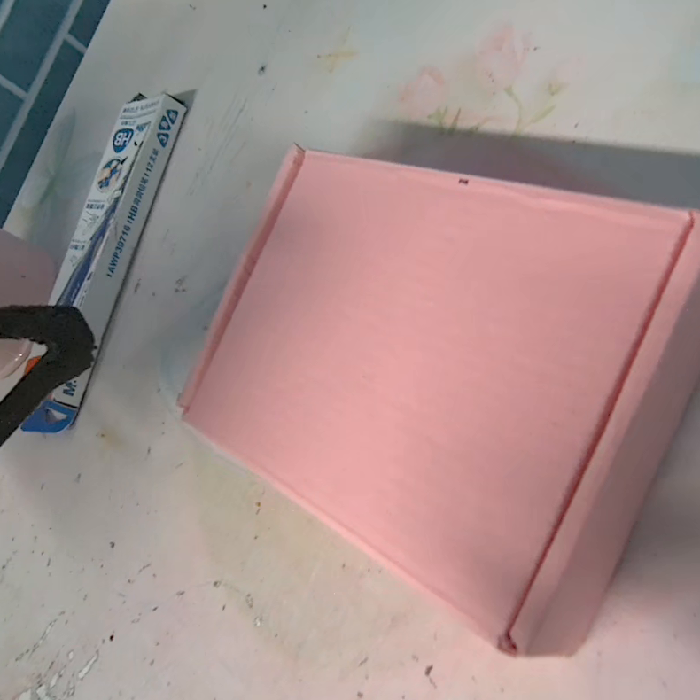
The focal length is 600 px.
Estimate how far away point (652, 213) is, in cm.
14.4
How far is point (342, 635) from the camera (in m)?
0.207
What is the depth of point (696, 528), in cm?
15.8
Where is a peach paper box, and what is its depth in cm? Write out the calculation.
Position in the image: (455, 358)
Edges: (367, 551), (526, 186)
Apparent size = sqrt((526 - 367)^2 + (551 - 186)^2) = 398 px
True size: about 10.2 cm
Distance = focal length * true size / apparent size = 600 * 10.2 / 398 = 15.4 cm
